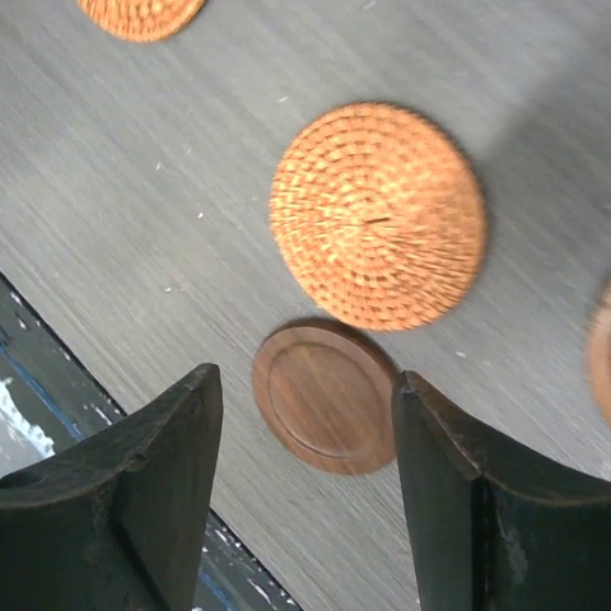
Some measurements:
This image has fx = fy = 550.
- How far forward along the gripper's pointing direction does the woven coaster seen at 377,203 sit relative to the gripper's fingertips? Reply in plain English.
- 0.11m ahead.
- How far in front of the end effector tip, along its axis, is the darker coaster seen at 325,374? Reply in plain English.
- Looks like 0.07m.
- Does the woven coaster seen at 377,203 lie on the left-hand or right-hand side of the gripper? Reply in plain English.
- My answer: right.
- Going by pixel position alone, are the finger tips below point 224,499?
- No.
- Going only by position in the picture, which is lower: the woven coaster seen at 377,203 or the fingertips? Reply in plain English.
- In the picture, the fingertips appear lower than the woven coaster seen at 377,203.
